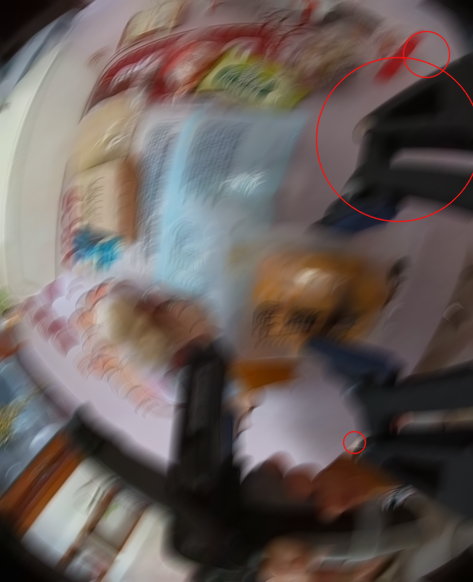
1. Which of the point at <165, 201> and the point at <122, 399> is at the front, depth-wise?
the point at <165, 201>
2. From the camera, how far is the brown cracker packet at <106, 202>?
around 0.136 m
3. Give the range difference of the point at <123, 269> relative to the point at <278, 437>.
around -0.056 m
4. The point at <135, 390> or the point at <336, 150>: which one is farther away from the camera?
the point at <135, 390>
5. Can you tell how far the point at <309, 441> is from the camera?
around 0.219 m
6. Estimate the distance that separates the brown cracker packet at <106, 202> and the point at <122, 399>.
around 0.301 m
